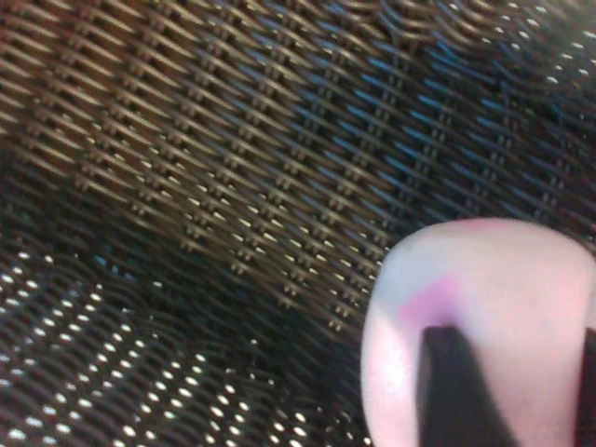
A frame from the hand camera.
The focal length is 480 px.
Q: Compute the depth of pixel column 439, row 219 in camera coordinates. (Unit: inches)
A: 8.4 inches
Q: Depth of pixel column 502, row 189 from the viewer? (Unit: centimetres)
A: 21.2 centimetres
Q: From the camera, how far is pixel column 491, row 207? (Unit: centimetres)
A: 21.3 centimetres
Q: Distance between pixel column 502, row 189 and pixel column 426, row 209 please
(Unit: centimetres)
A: 3.3 centimetres
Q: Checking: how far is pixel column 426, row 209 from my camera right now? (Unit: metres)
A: 0.215 metres
